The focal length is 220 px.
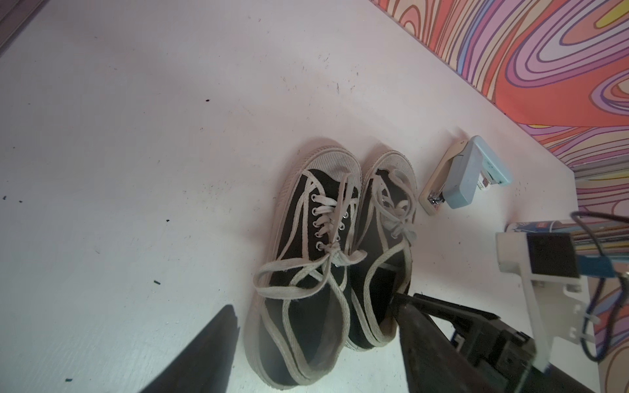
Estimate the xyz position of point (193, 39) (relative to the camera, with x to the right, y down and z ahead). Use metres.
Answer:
(-0.144, -0.171, 0.259)

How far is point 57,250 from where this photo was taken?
182mm

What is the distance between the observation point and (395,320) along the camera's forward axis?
0.722ft

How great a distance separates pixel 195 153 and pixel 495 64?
628 mm

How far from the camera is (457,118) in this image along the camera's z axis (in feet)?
1.506

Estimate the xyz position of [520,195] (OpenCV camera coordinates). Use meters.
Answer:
(0.476, 0.003, 0.508)

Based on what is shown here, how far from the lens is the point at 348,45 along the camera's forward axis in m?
0.365

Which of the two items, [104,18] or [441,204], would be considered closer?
[104,18]

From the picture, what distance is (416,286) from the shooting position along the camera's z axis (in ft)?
1.088

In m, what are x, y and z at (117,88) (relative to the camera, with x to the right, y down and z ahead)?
(-0.198, -0.099, 0.219)

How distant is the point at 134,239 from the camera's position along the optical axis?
0.669ft

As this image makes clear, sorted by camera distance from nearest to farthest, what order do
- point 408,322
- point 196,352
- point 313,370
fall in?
1. point 196,352
2. point 408,322
3. point 313,370

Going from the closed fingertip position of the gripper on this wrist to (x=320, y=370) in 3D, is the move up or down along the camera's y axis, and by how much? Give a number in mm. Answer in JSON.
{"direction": "down", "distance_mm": 82}

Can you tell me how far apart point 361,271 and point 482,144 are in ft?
1.183

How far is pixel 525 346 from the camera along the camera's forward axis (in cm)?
15.7

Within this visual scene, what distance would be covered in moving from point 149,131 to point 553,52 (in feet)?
2.361

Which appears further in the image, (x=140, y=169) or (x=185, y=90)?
(x=185, y=90)

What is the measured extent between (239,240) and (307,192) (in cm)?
8.9

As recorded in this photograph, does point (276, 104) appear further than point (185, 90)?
Yes

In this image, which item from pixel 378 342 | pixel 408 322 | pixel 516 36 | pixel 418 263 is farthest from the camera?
pixel 516 36

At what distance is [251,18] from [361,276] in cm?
33.6

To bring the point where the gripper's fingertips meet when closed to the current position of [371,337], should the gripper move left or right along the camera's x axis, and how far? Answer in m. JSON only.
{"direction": "right", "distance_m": 0.053}

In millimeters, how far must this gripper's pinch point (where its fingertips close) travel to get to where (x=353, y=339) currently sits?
147

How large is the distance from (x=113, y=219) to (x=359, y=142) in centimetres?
30.2

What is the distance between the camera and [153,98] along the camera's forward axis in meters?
0.231

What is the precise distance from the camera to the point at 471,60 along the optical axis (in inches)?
19.41

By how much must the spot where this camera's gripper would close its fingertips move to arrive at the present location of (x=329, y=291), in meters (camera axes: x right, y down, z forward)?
(0.013, 0.035, 0.108)
